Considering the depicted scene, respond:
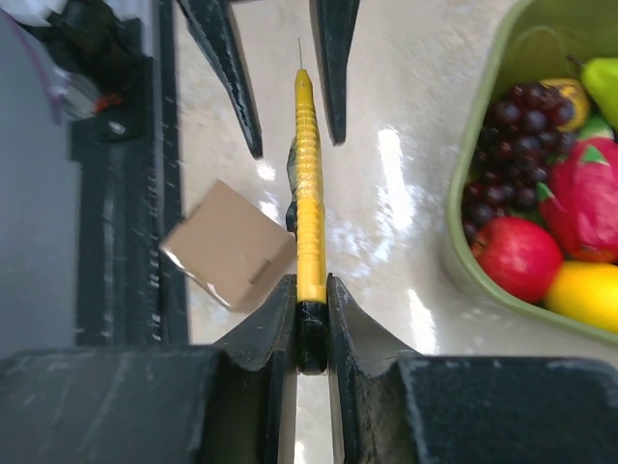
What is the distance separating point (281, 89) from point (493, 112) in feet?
0.92

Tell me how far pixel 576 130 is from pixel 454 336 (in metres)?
0.24

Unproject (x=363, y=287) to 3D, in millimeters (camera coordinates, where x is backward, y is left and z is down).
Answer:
(-433, -53, 57)

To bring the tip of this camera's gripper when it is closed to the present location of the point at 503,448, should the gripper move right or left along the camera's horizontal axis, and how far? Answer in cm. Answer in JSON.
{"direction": "right", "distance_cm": 1.6}

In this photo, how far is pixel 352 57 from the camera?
1.648 ft

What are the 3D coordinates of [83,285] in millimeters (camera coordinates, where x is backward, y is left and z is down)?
(-485, 301, 62)

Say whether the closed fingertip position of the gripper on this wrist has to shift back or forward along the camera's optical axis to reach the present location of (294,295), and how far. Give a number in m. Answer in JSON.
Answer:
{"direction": "back", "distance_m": 0.024}

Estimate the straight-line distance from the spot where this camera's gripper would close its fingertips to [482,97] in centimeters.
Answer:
21.9

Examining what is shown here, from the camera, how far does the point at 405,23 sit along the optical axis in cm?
50.1

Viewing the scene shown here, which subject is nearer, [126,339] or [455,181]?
[455,181]

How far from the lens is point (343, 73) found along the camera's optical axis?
14.6 centimetres

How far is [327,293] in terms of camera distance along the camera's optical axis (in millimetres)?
131

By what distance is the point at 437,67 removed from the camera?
1.570 ft

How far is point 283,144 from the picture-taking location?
491 millimetres

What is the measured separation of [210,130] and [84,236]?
8.64 inches

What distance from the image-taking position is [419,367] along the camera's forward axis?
35 mm

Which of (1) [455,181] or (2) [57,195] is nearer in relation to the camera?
(1) [455,181]

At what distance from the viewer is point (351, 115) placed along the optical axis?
0.48 metres

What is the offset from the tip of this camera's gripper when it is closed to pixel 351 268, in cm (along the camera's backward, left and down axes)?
(-29.1, -4.2, 1.7)

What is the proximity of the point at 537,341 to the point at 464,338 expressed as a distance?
0.07 meters

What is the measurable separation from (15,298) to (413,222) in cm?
52.4

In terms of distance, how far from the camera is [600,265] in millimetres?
321

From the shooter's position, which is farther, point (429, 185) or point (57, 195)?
point (57, 195)

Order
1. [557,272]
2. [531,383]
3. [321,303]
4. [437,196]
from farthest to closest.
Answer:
[437,196] → [557,272] → [321,303] → [531,383]

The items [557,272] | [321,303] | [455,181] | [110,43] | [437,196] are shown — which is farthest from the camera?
[110,43]

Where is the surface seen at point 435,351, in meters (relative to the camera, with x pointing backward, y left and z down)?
(-0.405, -0.128, 0.121)

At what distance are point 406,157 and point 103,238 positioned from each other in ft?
1.32
